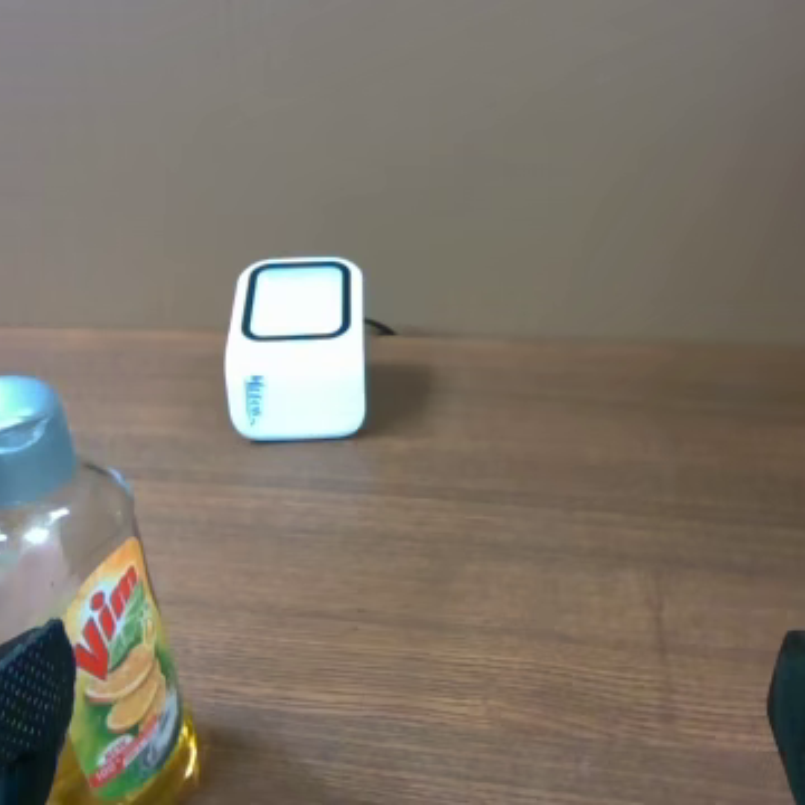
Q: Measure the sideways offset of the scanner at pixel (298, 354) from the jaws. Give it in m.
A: Just about 0.082 m left.
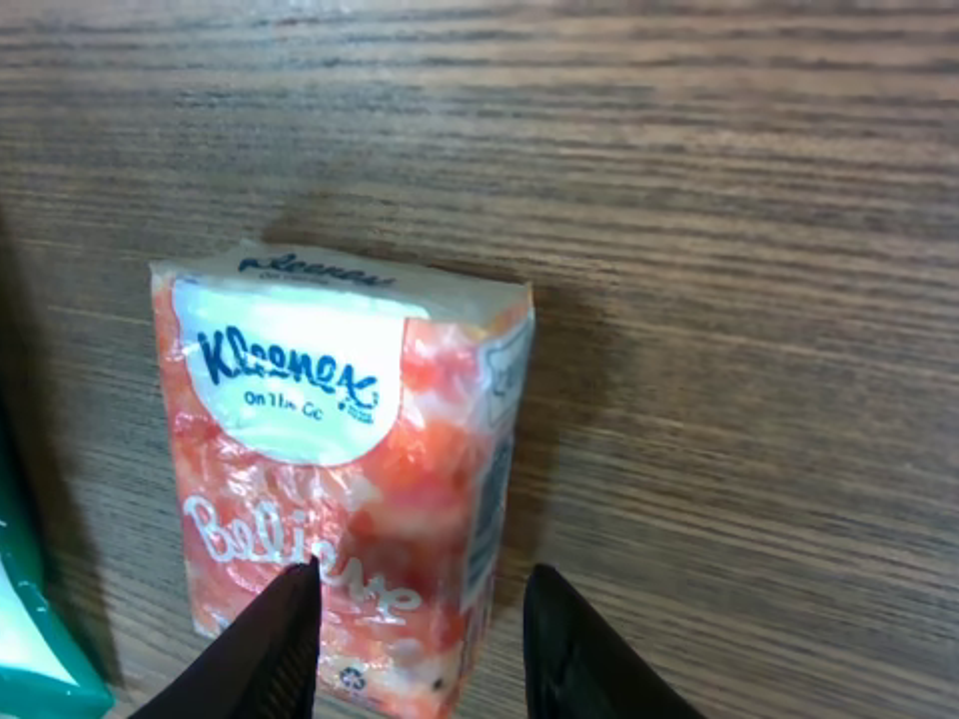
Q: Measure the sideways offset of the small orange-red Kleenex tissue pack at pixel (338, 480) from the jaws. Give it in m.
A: Just about 0.012 m left.
